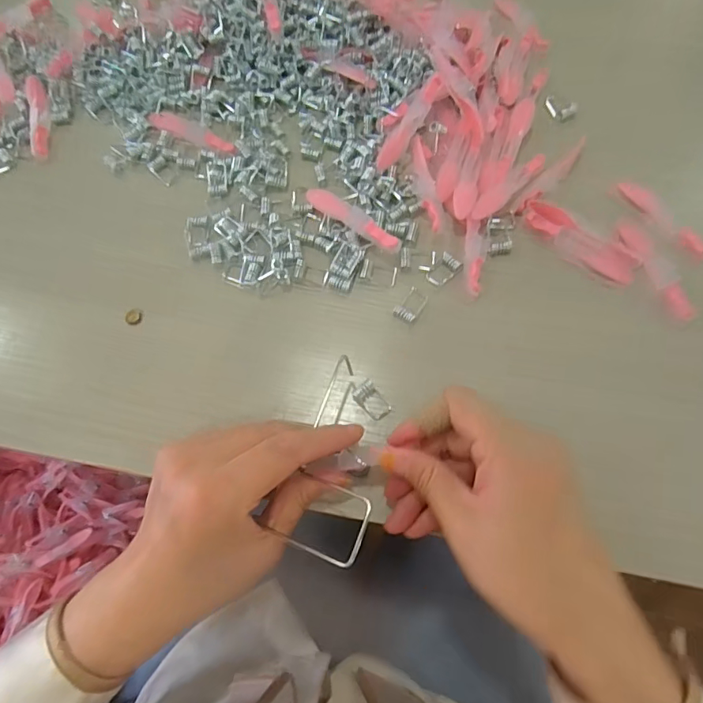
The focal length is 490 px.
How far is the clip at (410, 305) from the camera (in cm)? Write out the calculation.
Edges: (422, 292), (400, 320)
Physical span ~ 2.3 cm
Apparent span = sqrt((422 - 400)**2 + (320 - 292)**2) = 36 px
Distance from the camera = focal length * physical span / apparent span = 490 * 2.3 / 36 = 31.3 cm
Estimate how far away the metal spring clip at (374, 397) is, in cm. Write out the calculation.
Edges: (357, 385), (382, 418)
Physical span ~ 2.5 cm
Apparent span = sqrt((382 - 357)**2 + (418 - 385)**2) = 41 px
Distance from the camera = focal length * physical span / apparent span = 490 * 2.5 / 41 = 29.9 cm
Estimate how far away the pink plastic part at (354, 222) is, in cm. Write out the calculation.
Edges: (306, 191), (399, 247)
Physical span ~ 7.3 cm
Apparent span = sqrt((399 - 306)**2 + (247 - 191)**2) = 109 px
Distance from the camera = focal length * physical span / apparent span = 490 * 7.3 / 109 = 32.8 cm
